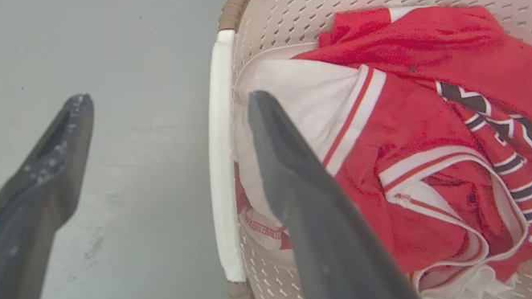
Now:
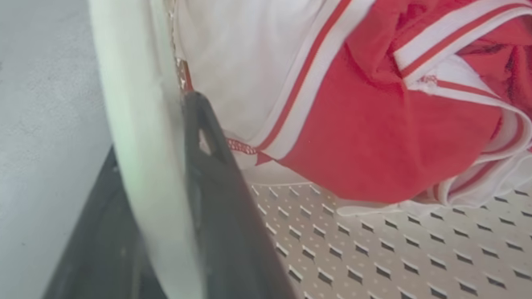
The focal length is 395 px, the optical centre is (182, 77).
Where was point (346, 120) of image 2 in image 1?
out of view
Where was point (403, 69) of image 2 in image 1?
moved
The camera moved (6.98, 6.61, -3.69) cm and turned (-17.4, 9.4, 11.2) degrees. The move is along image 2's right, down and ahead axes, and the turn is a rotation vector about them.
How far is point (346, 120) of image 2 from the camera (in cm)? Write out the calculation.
Same point in image 1: out of view, so can't triangulate
Depth ~ 19.5 cm
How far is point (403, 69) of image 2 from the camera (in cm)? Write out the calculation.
Same point in image 1: it moved, so can't triangulate
Depth ~ 18.8 cm
